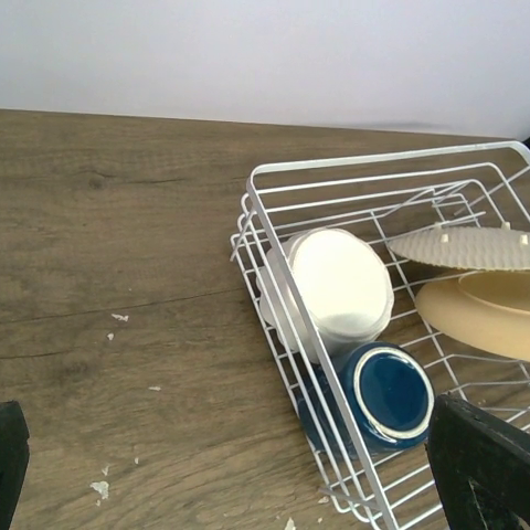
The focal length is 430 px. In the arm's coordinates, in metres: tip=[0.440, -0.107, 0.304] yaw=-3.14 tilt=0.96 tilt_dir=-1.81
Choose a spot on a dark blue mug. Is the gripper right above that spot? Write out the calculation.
Dark blue mug: at (388, 389)
Spot straight below the gripper: (106, 475)
Offset right in the image ≈ 0.199 m
Offset up in the image ≈ 0.059 m
Image right, in the arm's axes = (cos(yaw), sin(yaw)) = (cos(-3.14), sin(-3.14)) = (-1.000, -0.002)
Image up, in the arm's axes = (-sin(yaw), cos(yaw)) = (0.002, -1.000)
Move = offset right · image right + offset up · image up = 0.199 · (-1.000, -0.002) + 0.059 · (0.002, -1.000) = (-0.199, -0.059) m
Target = tip + move = (0.440, -0.107) + (-0.199, -0.059) = (0.241, -0.166) m
Length of the move = √((-0.199)² + (-0.059)²) = 0.208 m
Lined up (within 0.02 m)? 0.208 ≥ 0.02, so no
